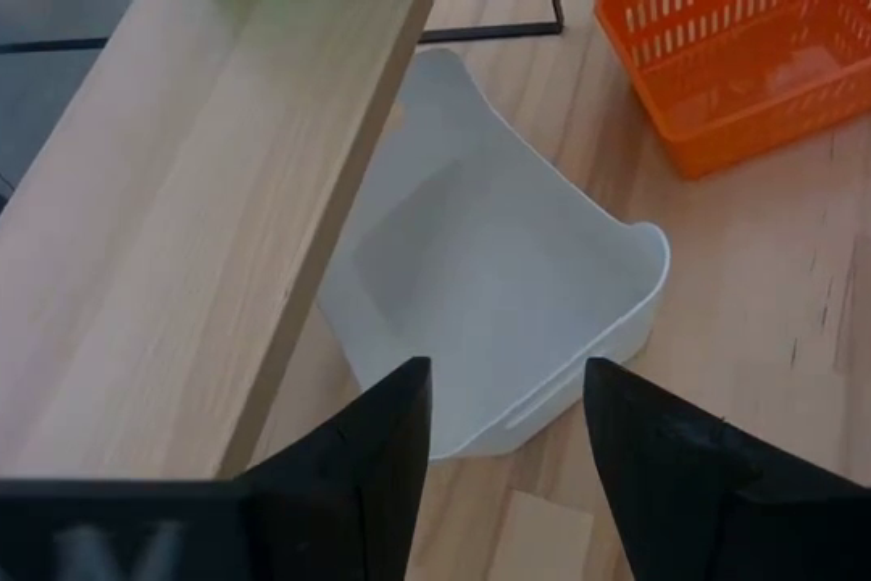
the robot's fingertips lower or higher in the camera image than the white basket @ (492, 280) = lower
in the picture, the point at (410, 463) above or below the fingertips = below
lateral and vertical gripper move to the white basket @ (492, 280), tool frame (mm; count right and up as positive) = [3, -43]
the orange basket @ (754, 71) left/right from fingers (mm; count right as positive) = 157
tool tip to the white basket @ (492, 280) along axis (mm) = 202
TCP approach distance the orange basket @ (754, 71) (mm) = 237
